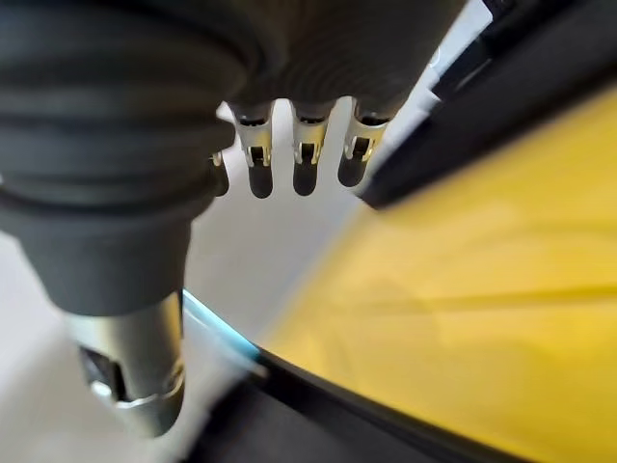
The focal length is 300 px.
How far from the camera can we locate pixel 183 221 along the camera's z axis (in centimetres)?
6.1

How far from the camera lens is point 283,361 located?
0.798ft

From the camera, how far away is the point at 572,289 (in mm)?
180

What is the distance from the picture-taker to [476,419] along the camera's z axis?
0.590 feet

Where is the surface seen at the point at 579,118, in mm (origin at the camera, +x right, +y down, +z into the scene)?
(240, -108, 254)

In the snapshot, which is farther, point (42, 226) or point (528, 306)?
point (528, 306)

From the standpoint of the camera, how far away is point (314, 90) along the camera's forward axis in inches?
3.04

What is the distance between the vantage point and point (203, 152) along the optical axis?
2.27 inches

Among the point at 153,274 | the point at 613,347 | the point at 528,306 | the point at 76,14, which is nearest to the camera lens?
the point at 76,14

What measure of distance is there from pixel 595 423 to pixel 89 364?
201 mm

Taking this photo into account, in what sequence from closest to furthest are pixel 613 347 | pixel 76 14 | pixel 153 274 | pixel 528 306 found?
pixel 76 14 < pixel 153 274 < pixel 613 347 < pixel 528 306

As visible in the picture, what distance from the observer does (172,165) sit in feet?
0.176

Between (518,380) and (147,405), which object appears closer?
(147,405)

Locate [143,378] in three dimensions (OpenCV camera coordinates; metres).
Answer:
(-0.036, 0.032, 0.073)

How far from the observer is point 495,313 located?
0.694 feet

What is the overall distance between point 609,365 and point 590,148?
174mm

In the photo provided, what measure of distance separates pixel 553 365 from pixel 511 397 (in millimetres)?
29

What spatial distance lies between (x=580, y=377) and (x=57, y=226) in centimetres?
21.9

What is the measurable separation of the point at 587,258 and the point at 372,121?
0.172 meters

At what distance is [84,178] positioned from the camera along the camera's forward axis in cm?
4.8

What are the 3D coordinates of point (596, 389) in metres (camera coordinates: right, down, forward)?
(0.144, 0.068, 0.142)

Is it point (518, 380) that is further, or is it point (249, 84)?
point (518, 380)

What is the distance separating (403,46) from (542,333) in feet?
0.626
